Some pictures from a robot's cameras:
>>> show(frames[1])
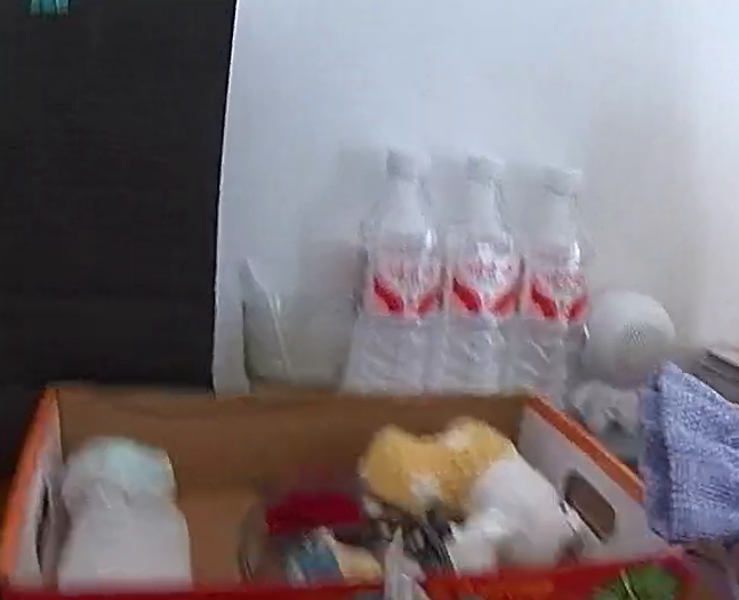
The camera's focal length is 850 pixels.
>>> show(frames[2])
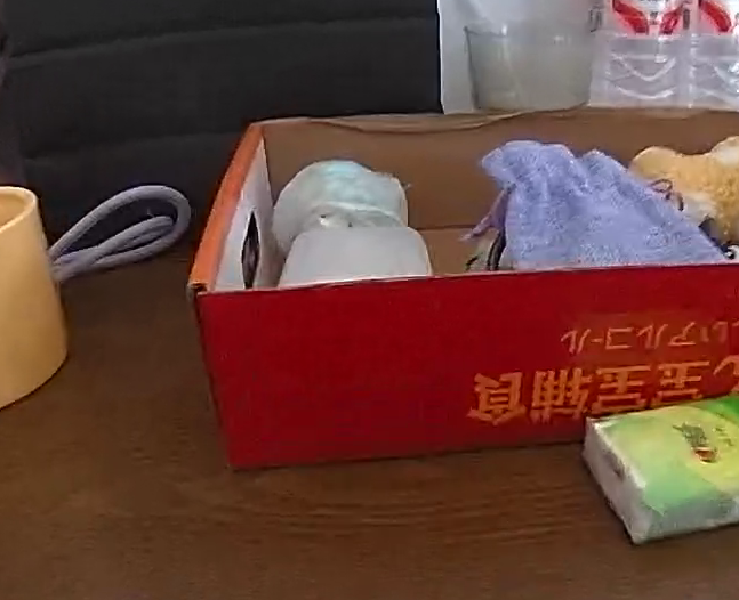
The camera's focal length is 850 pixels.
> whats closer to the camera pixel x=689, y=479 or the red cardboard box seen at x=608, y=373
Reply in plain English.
From the camera's viewpoint, the closer of pixel x=689, y=479 and the red cardboard box seen at x=608, y=373 is pixel x=689, y=479.
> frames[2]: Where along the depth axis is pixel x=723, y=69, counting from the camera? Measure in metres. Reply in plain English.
Pixel x=723, y=69 sits 0.54 m from the camera.
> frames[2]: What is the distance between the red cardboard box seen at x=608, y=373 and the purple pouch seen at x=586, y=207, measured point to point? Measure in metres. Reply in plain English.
A straight line from the red cardboard box seen at x=608, y=373 to the purple pouch seen at x=586, y=207 would be 0.10 m long.
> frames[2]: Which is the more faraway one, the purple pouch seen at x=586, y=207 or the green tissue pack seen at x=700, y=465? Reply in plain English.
Checking the purple pouch seen at x=586, y=207 against the green tissue pack seen at x=700, y=465, the farther from the camera turns out to be the purple pouch.
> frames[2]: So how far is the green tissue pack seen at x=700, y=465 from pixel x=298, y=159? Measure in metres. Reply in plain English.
The distance separating the green tissue pack seen at x=700, y=465 and pixel x=298, y=159 is roughly 0.30 m.
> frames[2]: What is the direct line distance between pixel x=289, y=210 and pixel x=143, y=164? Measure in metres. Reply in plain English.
From pixel x=289, y=210 to pixel x=143, y=164 it is 0.14 m.
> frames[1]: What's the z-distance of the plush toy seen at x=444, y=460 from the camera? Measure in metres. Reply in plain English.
From where the picture was taken, the plush toy seen at x=444, y=460 is about 0.52 m away.
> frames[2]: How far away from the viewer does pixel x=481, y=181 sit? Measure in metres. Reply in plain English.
The photo places pixel x=481, y=181 at a depth of 0.49 m.
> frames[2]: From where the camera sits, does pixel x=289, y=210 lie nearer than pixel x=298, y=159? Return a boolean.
True
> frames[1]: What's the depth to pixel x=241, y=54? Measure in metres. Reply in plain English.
Looking through the camera, pixel x=241, y=54 is about 0.62 m away.
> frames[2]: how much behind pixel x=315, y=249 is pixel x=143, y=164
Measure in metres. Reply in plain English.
The additional distance from the camera to pixel x=143, y=164, beyond pixel x=315, y=249, is 0.13 m.
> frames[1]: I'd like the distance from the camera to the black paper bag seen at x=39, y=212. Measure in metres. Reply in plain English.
The z-distance from the camera to the black paper bag seen at x=39, y=212 is 0.51 m.
